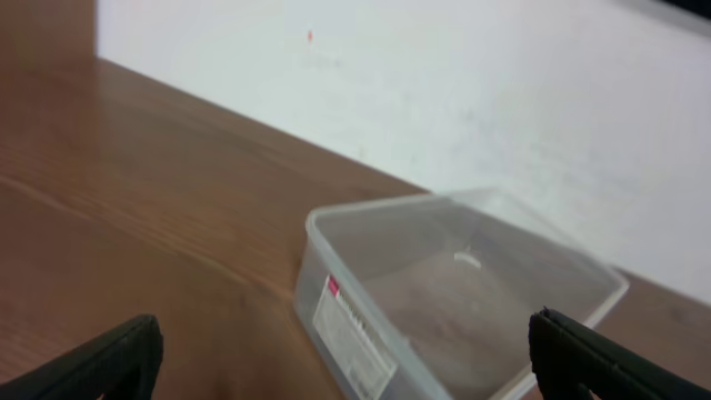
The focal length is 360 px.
Compute the norm of the vector from the white sticker at <353, 336> to the container at <389, 203>. That's roughly 13.2 centimeters.
Which is nearest the camera out of the container at <389, 203> and the white sticker at <353, 336>? The white sticker is closer.
Let me know the depth of point <522, 152>. I'd estimate 58.3 centimeters.
Which of the two, point <217, 83> or point <36, 288>, is further from the camera? Probably point <217, 83>.
Is point <107, 82> further away from the camera than point <418, 331>? Yes.
Could you estimate how far point <567, 171> is from the camera? Roughly 58.5 centimeters from the viewpoint.
